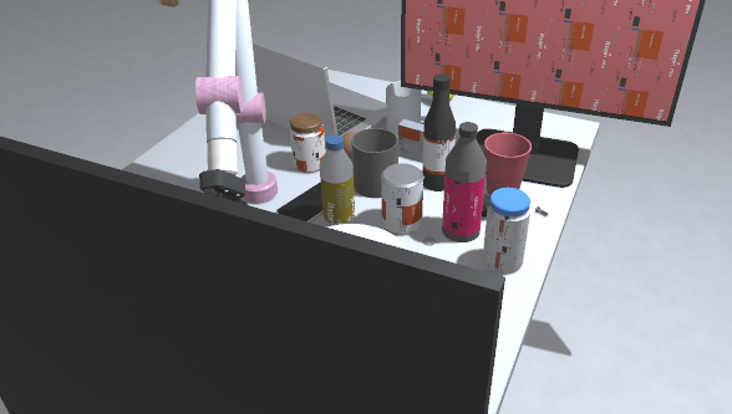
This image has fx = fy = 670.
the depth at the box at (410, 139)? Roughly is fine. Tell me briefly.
The camera is 1.4 m from the box at (410, 139).
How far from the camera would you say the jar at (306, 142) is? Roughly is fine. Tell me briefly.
1.3 m or so.
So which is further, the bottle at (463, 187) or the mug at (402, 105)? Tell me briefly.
It's the mug.
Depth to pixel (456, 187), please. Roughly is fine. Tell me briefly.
Pixel (456, 187) sits about 1.1 m away.
